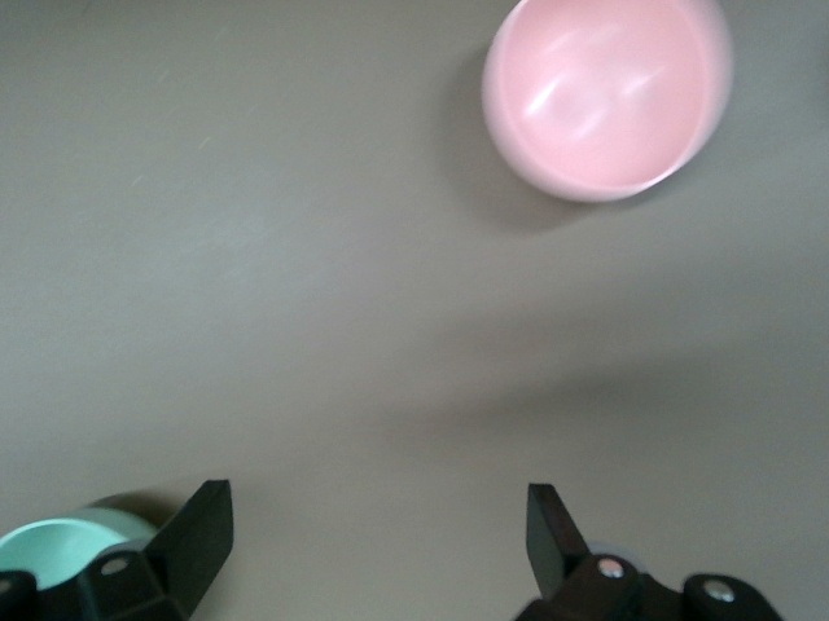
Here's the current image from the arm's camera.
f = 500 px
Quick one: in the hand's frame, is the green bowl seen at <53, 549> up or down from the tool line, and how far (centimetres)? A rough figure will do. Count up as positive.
-14

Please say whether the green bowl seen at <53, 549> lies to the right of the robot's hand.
No.

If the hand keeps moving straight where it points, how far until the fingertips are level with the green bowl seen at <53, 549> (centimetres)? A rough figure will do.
19

